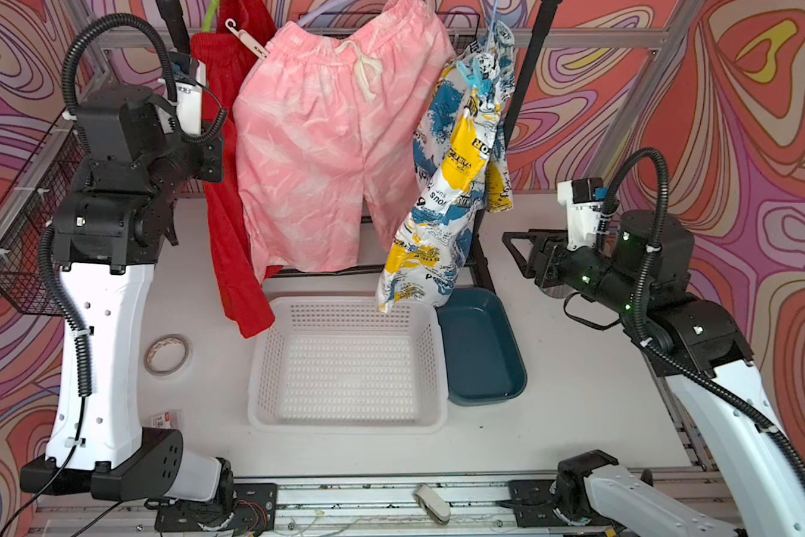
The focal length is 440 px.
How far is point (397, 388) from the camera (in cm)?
87.8
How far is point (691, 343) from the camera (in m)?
0.426
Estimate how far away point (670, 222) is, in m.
0.465
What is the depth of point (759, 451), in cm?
39.1
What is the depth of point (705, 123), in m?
0.831
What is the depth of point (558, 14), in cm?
67.3
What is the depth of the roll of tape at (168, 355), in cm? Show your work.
Real span ≈ 8.8 cm
Opposite edges: (153, 371), (184, 339)
Span in pixels = √((184 − 153)² + (371 − 339)²) = 45 px
Depth = focal length × real span ÷ span in pixels = 440 × 8.8 ÷ 45 = 86.0 cm
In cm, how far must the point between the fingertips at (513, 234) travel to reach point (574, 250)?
11.0
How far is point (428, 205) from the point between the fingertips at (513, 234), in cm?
14.7
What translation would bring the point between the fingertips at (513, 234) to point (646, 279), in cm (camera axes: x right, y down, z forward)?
6.5, 4.8, -20.5
